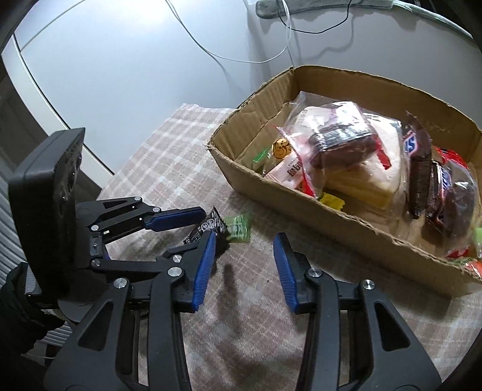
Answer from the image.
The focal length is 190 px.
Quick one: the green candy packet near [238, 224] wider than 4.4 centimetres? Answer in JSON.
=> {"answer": false}
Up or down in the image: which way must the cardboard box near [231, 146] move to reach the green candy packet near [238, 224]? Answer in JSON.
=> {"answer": "down"}
